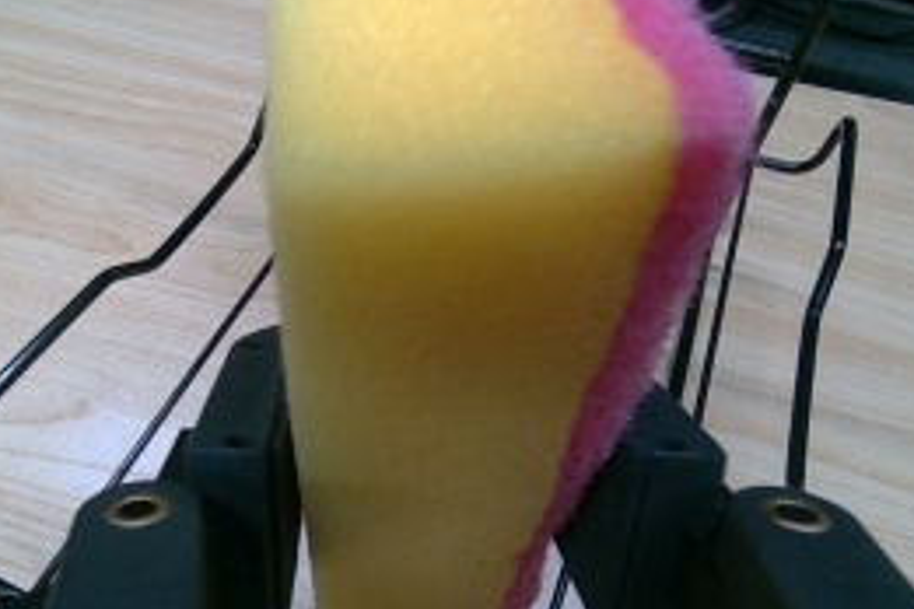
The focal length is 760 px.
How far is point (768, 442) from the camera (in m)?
0.20
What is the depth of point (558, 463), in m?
0.07
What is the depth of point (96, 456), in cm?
19.8
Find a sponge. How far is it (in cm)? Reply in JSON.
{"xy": [513, 106], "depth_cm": 4.1}
